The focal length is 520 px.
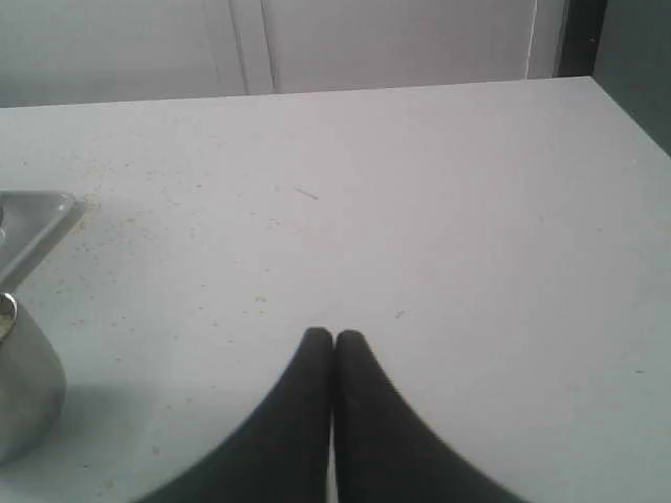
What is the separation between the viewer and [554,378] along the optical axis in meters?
0.32

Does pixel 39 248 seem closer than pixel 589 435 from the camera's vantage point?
No

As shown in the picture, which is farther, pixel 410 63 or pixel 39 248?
pixel 410 63

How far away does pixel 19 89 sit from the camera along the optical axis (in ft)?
4.07

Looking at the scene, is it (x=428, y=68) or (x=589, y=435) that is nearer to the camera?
(x=589, y=435)

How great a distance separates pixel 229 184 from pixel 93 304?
0.617ft

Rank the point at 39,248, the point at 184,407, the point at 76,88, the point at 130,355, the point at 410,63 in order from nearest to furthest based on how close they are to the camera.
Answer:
the point at 184,407 < the point at 130,355 < the point at 39,248 < the point at 410,63 < the point at 76,88

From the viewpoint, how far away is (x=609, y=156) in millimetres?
531

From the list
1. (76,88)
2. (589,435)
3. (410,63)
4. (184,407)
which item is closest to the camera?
(589,435)

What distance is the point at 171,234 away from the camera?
47.3 cm

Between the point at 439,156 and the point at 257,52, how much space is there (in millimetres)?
711

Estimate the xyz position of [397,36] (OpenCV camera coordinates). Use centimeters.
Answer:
(13.2, -40.5, 108.4)

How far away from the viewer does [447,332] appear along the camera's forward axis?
14.04 inches

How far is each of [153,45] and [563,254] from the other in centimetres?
102.8

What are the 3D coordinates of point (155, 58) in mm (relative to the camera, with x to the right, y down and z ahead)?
(-399, -384, 1163)

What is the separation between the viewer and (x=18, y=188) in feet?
1.83

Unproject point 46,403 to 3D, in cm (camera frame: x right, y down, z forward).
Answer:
(-16.7, 10.1, 30.3)

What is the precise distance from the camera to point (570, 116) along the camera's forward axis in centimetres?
61.1

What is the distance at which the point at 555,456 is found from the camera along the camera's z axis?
281 mm

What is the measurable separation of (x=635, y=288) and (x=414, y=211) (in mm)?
186

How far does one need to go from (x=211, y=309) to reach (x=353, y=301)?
0.356 feet

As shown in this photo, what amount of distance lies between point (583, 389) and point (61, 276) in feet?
1.30

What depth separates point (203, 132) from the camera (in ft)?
2.12
